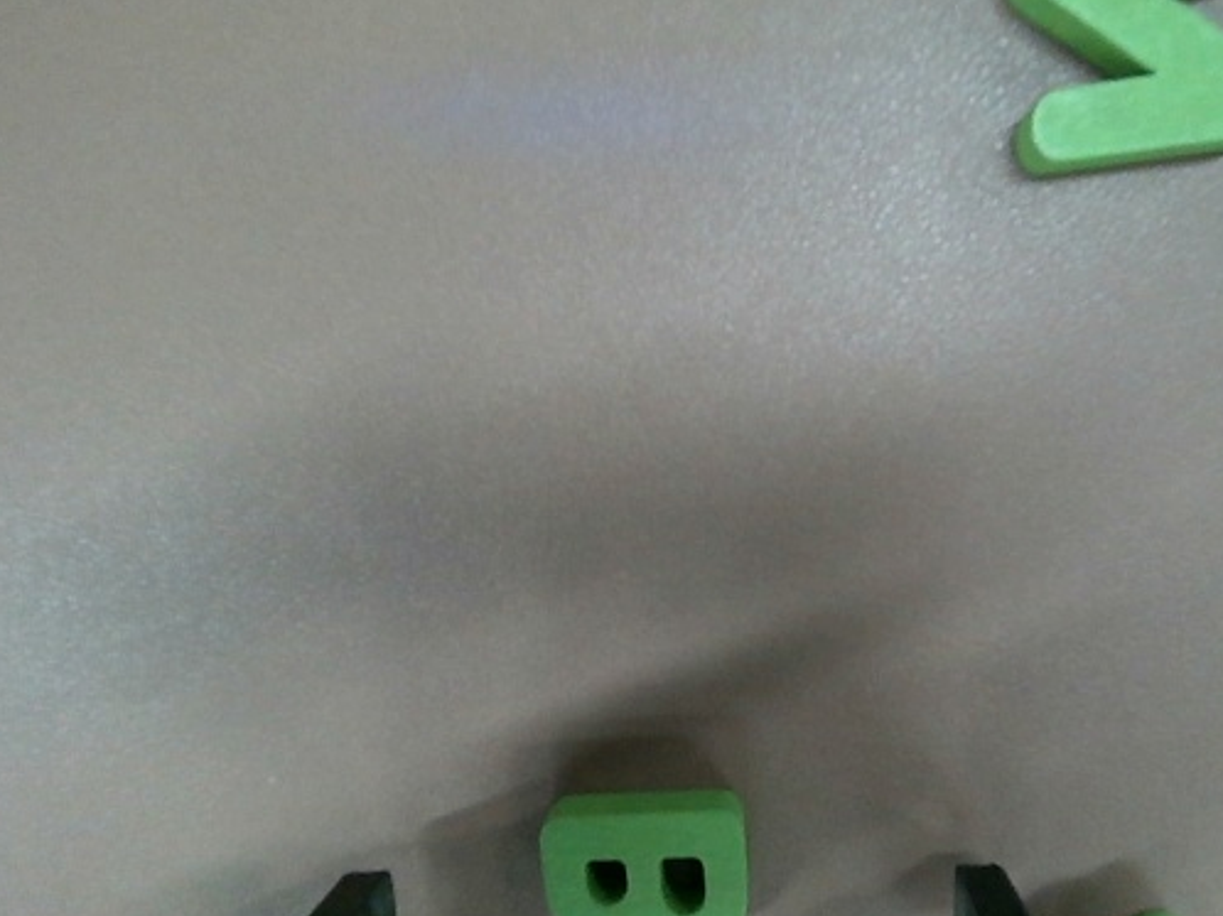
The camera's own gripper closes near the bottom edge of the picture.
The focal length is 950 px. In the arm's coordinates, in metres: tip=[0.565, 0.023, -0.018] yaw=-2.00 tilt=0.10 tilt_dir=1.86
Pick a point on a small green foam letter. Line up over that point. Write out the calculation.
Small green foam letter: pixel (649, 865)
Going straight down, the gripper lands at: (676, 885)
Gap right in the image ~ 0.000 m
Gap up in the image ~ 0.015 m
Image right, in the arm's axes = (cos(yaw), sin(yaw)) = (cos(-2.00), sin(-2.00)) = (-0.416, -0.909)
Image up, in the arm's axes = (-sin(yaw), cos(yaw)) = (0.909, -0.416)
Move = gap right * image right + gap up * image up = 0.000 * (-0.416, -0.909) + 0.015 * (0.909, -0.416) = (0.014, -0.006) m
New position = tip + move = (0.565, 0.023) + (0.014, -0.006) = (0.579, 0.017) m
Length of the move = sqrt(0.014**2 + (-0.006)**2) = 0.015 m
Lined up before the move (within 0.02 m)? 0.015 < 0.02, so yes
